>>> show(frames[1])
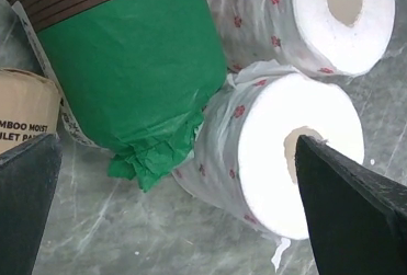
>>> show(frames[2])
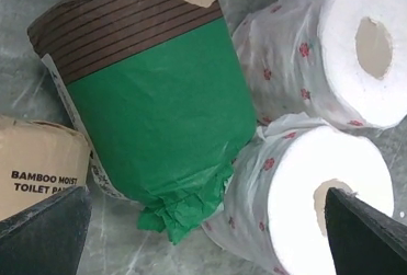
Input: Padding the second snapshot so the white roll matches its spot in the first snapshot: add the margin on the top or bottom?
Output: Bottom
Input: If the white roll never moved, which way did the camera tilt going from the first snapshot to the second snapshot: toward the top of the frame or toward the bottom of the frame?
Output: Toward the top of the frame
